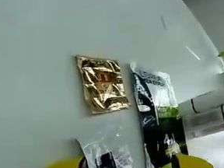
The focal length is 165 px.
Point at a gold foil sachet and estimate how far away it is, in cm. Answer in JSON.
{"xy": [102, 84], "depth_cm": 17.0}
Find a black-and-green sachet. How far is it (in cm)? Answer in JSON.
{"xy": [160, 124], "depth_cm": 21.5}
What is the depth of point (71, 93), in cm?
13.7
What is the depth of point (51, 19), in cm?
14.5
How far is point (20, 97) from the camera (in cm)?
10.0
